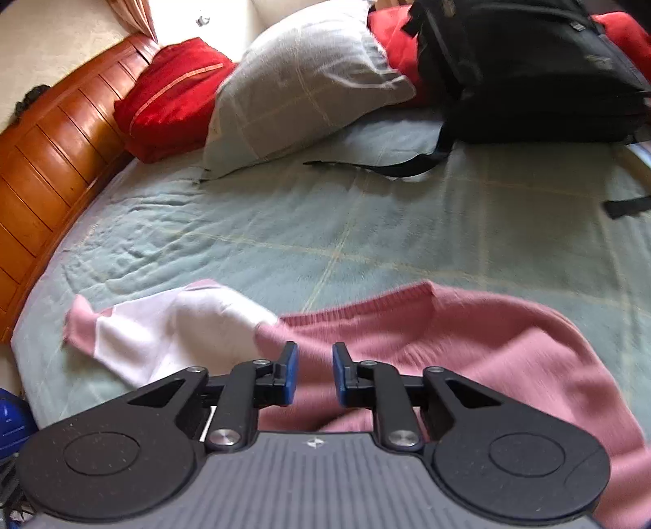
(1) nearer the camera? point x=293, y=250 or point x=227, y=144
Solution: Point x=293, y=250.
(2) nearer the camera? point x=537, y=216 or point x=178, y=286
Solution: Point x=537, y=216.
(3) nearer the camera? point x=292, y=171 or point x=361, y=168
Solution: Point x=361, y=168.
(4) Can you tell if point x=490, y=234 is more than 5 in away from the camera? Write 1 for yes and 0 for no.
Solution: 1
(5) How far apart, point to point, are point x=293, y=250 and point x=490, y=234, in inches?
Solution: Around 8.9 in.
